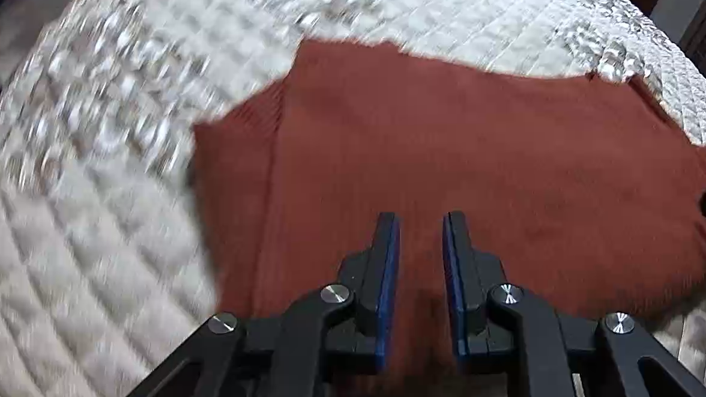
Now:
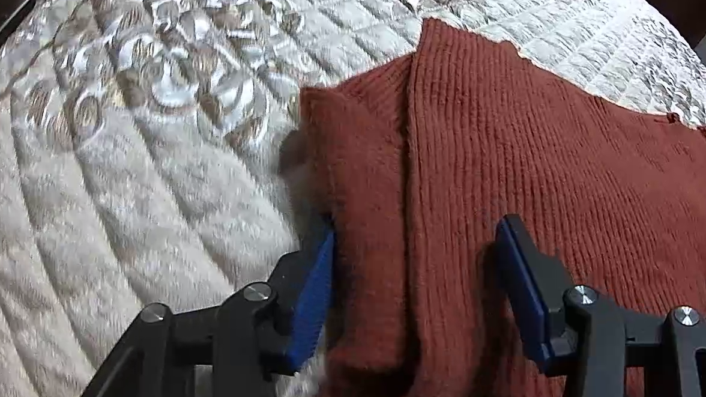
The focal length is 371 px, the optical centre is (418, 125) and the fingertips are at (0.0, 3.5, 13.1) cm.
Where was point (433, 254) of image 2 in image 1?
[292, 239]
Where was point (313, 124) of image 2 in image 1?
[201, 149]
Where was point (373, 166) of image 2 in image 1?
[251, 171]
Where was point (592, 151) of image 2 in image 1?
[479, 124]
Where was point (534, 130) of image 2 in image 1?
[408, 116]
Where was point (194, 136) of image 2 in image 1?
[126, 171]
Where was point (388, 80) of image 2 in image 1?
[270, 98]
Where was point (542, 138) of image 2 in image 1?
[417, 121]
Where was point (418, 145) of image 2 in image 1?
[284, 149]
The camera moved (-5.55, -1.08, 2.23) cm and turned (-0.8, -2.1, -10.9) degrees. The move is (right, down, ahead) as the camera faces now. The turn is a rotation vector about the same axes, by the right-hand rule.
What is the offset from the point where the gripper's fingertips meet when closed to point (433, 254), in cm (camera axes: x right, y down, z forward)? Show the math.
Match in image 1: (292, 239)
Lens distortion: too large to triangulate
Estimated depth: about 11.3 cm
Right of the camera: about 0.5 cm
Down from the camera: about 4.1 cm
From the fingertips = (right, down, depth) - fingertips = (0.5, 4.1, 11.3) - (0.0, 3.5, 13.1) = (0.5, 0.6, -1.8) cm
Between the fingers? yes
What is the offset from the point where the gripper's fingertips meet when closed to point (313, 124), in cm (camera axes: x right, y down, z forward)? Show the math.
Match in image 1: (201, 149)
Lens distortion: too large to triangulate
Estimated depth: about 13.3 cm
Right of the camera = (x - centre x) * depth / focal length = (313 - 418) * 13.3 / 371 = -3.8 cm
Down from the camera = (y - centre y) * depth / focal length = (124 - 125) * 13.3 / 371 = 0.0 cm
From the fingertips = (right, down, depth) - fingertips = (-3.8, 0.0, 13.3) - (0.0, 3.5, 13.1) = (-3.8, -3.5, 0.2) cm
Between the fingers? no
